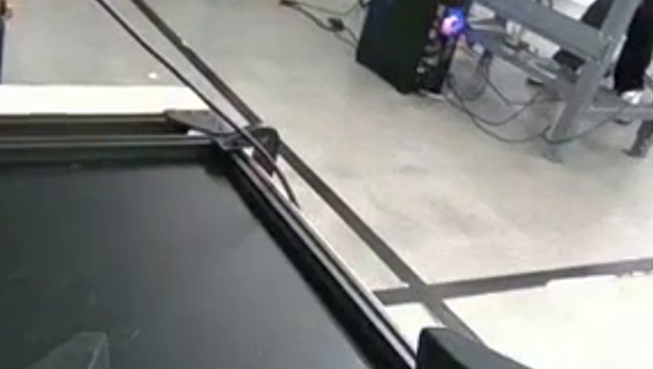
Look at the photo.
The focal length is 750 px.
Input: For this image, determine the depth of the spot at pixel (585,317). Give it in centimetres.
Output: Around 222.1 cm.
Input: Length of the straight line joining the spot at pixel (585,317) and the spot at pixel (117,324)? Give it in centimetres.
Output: About 193.9 cm apart.
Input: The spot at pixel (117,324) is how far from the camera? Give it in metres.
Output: It's 0.510 m away.
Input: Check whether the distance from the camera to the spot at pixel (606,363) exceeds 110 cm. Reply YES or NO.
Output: YES.
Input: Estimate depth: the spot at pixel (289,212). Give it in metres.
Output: 0.684 m from the camera.
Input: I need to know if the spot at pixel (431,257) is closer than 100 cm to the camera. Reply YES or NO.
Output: NO.
